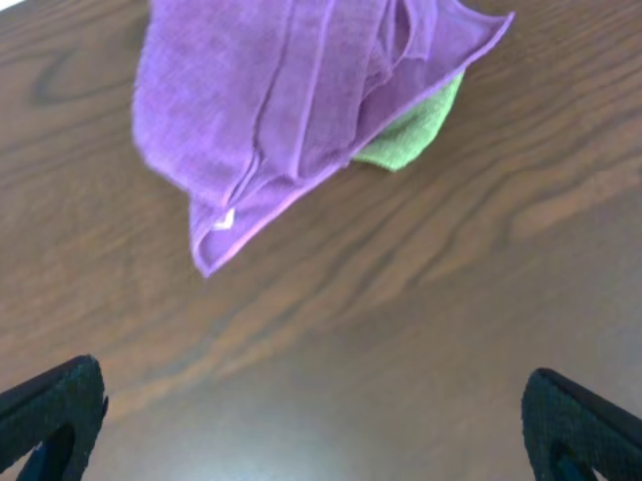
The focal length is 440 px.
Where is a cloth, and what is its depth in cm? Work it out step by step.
Location: (409, 134)
Edge pixels: (406, 114), (430, 141)
Span in pixels = √((430 - 406)² + (141 - 114)²) = 36 px
True span ≈ 2.6 cm
Distance from the camera = focal length × true span / span in pixels = 440 × 2.6 / 36 = 31.8 cm
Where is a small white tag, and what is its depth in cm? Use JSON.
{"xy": [225, 225], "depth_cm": 30.2}
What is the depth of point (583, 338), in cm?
27.9
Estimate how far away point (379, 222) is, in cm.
30.4
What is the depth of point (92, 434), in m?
0.091
